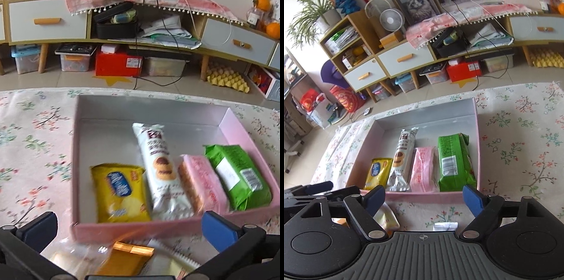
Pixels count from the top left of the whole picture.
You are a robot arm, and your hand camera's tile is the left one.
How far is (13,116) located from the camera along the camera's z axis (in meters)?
0.264

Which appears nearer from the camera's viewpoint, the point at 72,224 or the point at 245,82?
the point at 72,224

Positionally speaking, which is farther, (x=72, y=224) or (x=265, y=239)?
(x=72, y=224)

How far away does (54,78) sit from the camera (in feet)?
2.866

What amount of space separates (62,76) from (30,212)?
81.7 cm

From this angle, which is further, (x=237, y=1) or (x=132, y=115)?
(x=237, y=1)

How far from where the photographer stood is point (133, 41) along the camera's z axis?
83.2cm

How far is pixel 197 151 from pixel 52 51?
85.8 centimetres

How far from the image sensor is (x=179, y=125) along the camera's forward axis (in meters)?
0.309

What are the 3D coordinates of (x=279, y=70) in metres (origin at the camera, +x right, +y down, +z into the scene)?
(0.720, -0.370, 0.989)

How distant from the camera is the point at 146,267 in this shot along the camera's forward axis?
15.0 cm

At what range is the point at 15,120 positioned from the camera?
0.853 ft

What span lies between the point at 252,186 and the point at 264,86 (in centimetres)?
110.8

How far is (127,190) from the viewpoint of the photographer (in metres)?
0.194

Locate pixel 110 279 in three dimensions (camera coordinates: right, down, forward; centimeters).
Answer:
(-0.8, 4.0, 5.7)

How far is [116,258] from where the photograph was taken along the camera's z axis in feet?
0.511

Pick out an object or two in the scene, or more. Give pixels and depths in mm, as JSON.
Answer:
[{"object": "orange wrapper", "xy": [128, 258], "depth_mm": 155}, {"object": "pink box", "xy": [239, 131], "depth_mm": 284}]

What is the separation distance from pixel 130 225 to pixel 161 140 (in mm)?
110
